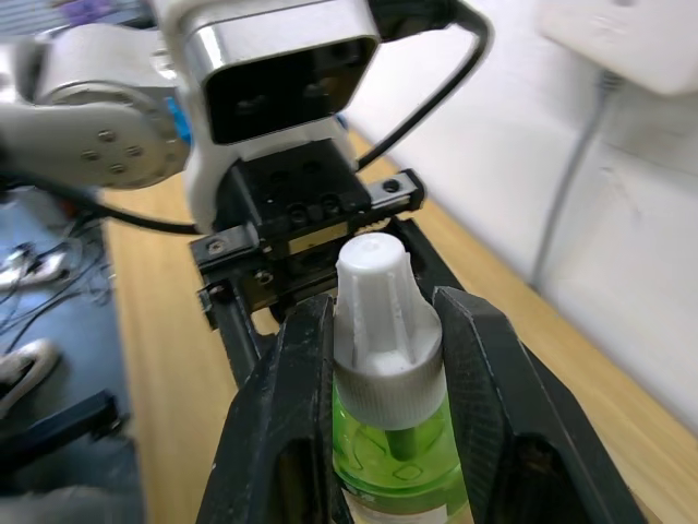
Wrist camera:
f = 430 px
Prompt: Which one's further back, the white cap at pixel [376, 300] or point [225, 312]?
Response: Point [225, 312] is more distant.

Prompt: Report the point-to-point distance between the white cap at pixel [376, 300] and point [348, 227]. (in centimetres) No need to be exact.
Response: 6 centimeters or so.

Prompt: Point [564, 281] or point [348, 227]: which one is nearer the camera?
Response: Point [348, 227] is closer.

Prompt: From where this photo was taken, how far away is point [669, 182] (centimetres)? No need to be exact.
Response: The depth is 21 centimeters.

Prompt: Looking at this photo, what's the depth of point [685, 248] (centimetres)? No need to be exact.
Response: I'd say 22 centimeters.

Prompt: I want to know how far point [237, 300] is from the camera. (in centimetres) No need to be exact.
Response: 13 centimeters.

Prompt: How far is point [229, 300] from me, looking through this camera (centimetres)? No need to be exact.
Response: Somewhere near 13 centimeters.

